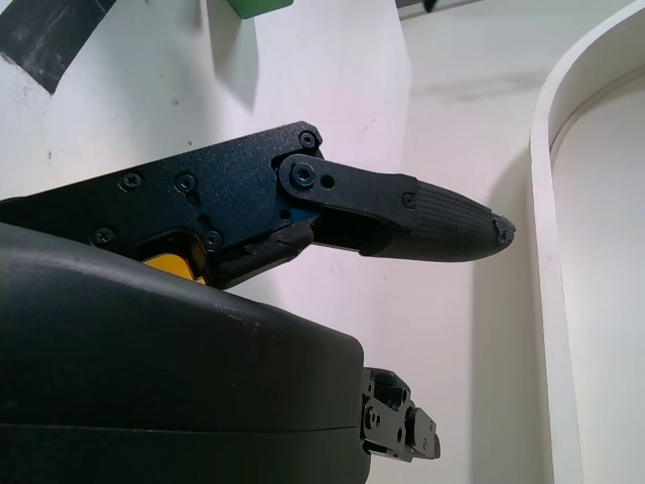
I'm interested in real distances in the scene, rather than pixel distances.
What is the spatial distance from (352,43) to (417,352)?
1.546 ft

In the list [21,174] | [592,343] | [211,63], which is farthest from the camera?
[592,343]

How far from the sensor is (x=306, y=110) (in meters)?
0.411

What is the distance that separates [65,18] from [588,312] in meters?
0.697

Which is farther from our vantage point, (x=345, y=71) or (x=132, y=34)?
(x=345, y=71)

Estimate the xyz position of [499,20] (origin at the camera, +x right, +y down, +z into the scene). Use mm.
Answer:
(360, -474, 836)

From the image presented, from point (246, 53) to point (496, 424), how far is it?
57.6 cm

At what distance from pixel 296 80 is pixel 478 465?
1.824 feet

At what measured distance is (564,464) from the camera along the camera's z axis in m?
0.412

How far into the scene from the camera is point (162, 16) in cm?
24.5

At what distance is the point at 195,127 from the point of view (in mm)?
267

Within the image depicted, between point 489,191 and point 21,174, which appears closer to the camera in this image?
point 21,174

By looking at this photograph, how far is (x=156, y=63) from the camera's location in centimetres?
23.9

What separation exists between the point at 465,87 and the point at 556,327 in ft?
1.715

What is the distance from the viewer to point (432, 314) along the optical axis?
65.8 centimetres

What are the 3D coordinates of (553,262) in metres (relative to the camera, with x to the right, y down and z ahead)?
(0.305, 0.027, 0.538)

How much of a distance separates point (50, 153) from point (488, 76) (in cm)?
81.9

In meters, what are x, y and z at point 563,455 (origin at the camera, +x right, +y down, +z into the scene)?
(0.248, 0.225, 0.416)

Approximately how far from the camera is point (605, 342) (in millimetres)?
570

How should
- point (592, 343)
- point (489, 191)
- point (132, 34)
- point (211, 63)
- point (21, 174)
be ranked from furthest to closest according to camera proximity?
point (489, 191) > point (592, 343) > point (211, 63) > point (132, 34) > point (21, 174)

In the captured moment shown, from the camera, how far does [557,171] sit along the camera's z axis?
75.4 centimetres

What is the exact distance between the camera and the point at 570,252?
0.660 m

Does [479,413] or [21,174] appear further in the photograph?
[479,413]
